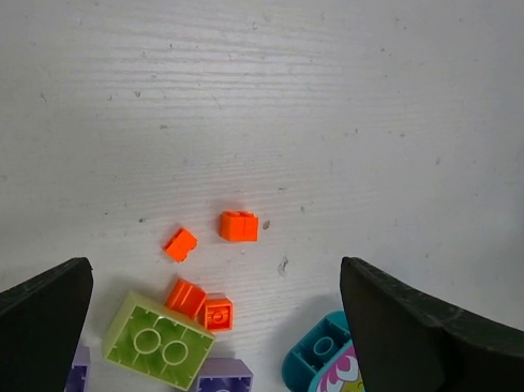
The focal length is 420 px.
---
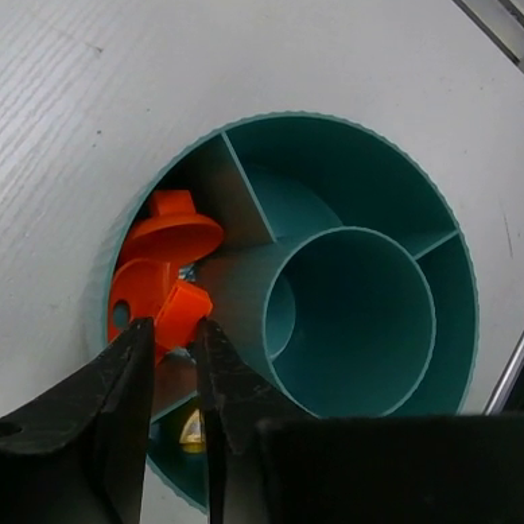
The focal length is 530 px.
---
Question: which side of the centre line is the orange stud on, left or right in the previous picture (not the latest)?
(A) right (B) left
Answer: (B)

